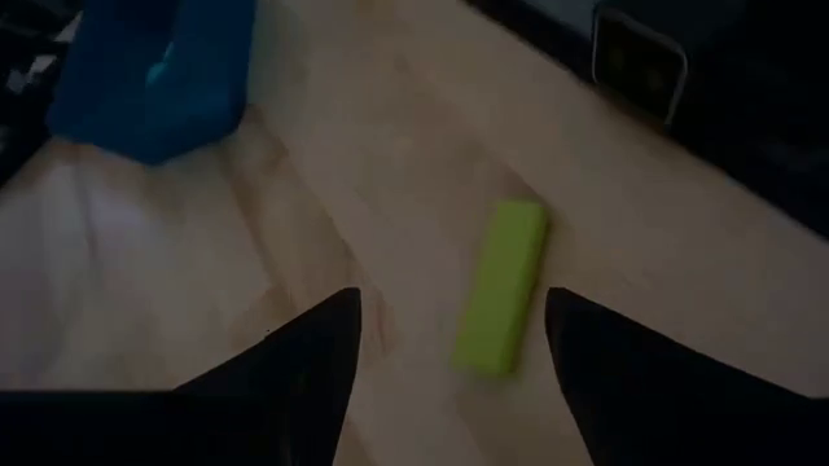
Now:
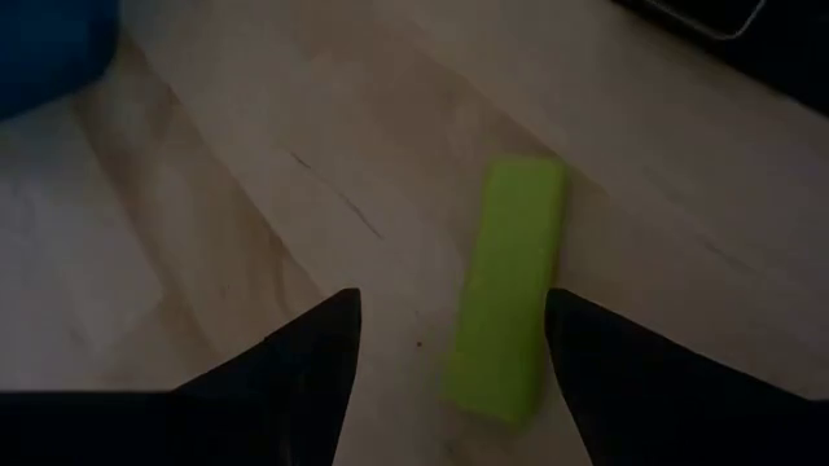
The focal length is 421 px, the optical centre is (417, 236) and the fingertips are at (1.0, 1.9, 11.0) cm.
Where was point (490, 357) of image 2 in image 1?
[484, 333]
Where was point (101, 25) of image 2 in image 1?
[236, 96]
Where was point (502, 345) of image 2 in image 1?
[492, 326]
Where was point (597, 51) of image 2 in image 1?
[581, 128]
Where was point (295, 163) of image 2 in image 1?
[367, 202]
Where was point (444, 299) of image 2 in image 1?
[458, 296]
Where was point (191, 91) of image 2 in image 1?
[298, 147]
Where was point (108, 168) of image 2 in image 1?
[237, 198]
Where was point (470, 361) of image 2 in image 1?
[471, 335]
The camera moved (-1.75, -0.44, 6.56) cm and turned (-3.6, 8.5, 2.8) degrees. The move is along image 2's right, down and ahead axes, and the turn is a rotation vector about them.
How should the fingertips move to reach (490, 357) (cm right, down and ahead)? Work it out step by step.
Same point in image 1: (484, 333)
Lens distortion: small
Without the rotation = (484, 333) rotated by (3.6, -8.5, -2.8) degrees = (424, 303)
Parallax in x = 424 - 490 = -66 px
Pixels from centre = 424 - 417 = 7 px
Depth = (focal length * move right - pixels from centre * move ahead) / parallax = (421 * (-1.75) - 7 * 6.56) / (-66) = (-736.75 - 45.92) / (-66) = -782.67 / (-66) = 11.9 cm
Right of the camera = (x - centre x) * depth / focal length = (490 - 417) * 11.9 / 421 = 2.1 cm
Down from the camera = (y - centre y) * depth / focal length = (357 - 236) * 11.9 / 421 = 3.4 cm
Offset = (right, down, depth) - fingertips = (2.1, 3.4, 11.9) - (1.0, 1.9, 11.0) = (1.1, 1.5, 0.9) cm
Between the fingers? maybe
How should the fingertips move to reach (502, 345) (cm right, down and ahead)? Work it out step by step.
Same point in image 1: (492, 326)
Lens distortion: small
Without the rotation = (492, 326) rotated by (3.6, -8.5, -2.8) degrees = (432, 295)
Parallax in x = 432 - 502 = -70 px
Pixels from centre = 432 - 417 = 15 px
Depth = (focal length * move right - pixels from centre * move ahead) / parallax = (421 * (-1.75) - 15 * 6.56) / (-70) = (-736.75 - 98.4) / (-70) = -835.15 / (-70) = 11.9 cm
Right of the camera = (x - centre x) * depth / focal length = (502 - 417) * 11.9 / 421 = 2.4 cm
Down from the camera = (y - centre y) * depth / focal length = (345 - 236) * 11.9 / 421 = 3.1 cm
Offset = (right, down, depth) - fingertips = (2.4, 3.1, 11.9) - (1.0, 1.9, 11.0) = (1.4, 1.2, 0.9) cm
Between the fingers? maybe
